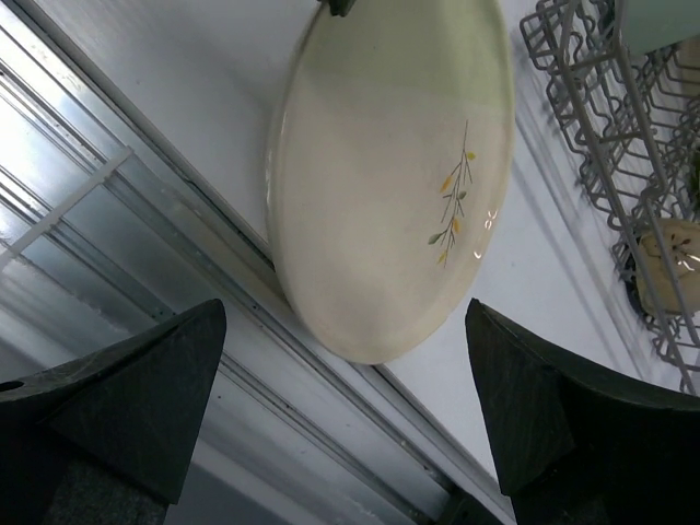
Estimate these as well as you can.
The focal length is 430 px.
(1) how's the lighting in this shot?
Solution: fairly dim, with some bright reflections
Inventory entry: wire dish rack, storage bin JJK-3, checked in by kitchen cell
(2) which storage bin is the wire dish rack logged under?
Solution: The wire dish rack is logged under bin JJK-3.
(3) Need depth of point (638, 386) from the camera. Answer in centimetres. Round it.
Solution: 8 cm
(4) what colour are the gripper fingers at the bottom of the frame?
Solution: The gripper fingers are black.
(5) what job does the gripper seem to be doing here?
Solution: handling dishes near a rack
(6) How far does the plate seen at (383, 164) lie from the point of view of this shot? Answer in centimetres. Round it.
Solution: 22 cm
